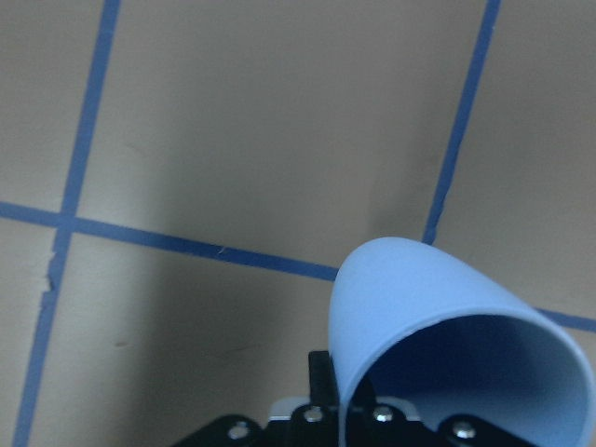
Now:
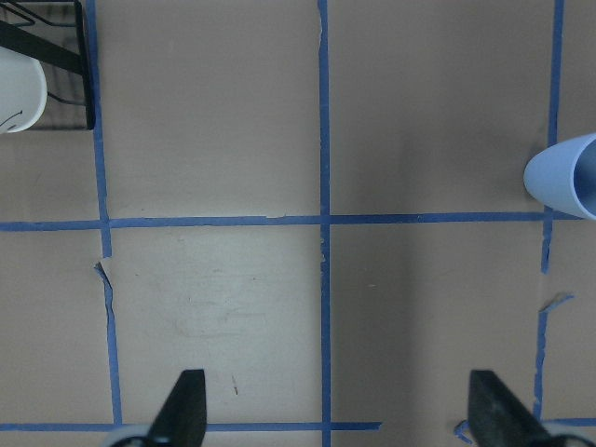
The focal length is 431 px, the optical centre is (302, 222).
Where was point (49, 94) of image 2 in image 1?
out of view
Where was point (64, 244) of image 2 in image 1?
out of view
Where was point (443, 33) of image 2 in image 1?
out of view
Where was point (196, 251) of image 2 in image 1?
out of view
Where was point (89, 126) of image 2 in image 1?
out of view
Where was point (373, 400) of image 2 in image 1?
out of view
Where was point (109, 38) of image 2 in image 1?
out of view
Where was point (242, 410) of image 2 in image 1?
out of view
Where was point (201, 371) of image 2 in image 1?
on the gripper
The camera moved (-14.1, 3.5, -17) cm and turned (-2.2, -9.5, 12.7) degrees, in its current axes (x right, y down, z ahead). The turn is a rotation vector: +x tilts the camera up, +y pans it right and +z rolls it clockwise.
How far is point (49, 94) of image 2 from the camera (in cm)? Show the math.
Same point in image 1: out of view, so can't triangulate
Depth ≈ 44.1 cm
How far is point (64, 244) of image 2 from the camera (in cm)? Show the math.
Same point in image 1: out of view, so can't triangulate
Depth ≈ 47.4 cm
